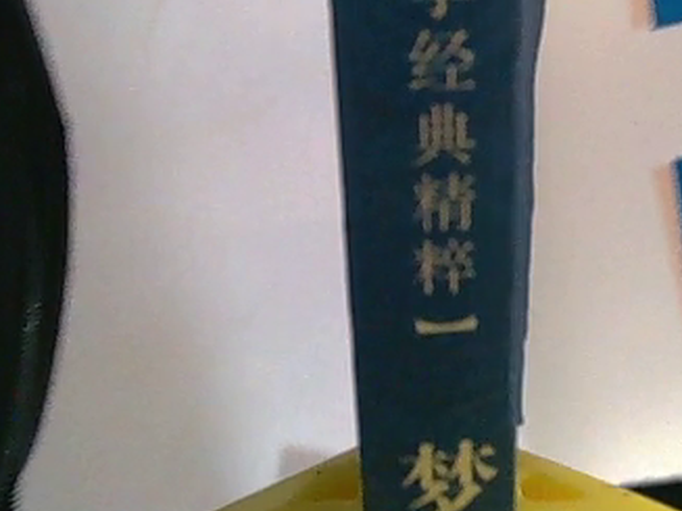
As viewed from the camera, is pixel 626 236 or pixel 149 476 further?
pixel 626 236

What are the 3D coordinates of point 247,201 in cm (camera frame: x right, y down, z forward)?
(-4.5, -2.7, 40.4)

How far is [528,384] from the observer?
2.336ft

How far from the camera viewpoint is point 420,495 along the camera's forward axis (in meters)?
0.05

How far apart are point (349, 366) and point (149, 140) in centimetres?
17.1

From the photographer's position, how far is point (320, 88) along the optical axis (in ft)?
1.52

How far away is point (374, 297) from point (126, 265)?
0.31m

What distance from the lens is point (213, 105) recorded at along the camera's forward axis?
0.39 m

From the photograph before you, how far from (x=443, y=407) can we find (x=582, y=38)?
69.7cm

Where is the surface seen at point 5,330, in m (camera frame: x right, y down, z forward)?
(-0.095, 0.021, 0.249)

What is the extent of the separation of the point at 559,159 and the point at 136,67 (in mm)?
439

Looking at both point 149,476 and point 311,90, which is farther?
point 311,90

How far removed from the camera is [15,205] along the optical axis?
25.1 cm

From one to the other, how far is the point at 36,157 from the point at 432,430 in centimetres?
23.0

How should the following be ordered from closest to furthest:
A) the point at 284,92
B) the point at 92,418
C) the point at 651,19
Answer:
the point at 92,418 < the point at 284,92 < the point at 651,19

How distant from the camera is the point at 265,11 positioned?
43.4cm

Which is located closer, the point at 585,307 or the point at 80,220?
the point at 80,220

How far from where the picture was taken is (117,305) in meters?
0.34

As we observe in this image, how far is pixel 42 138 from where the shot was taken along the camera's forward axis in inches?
10.01

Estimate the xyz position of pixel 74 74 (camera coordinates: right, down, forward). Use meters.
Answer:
(-0.104, -0.072, 0.330)

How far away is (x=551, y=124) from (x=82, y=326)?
1.615ft

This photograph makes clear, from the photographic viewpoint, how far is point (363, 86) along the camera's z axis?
0.141ft

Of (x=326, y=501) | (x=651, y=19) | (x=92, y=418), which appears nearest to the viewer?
(x=326, y=501)
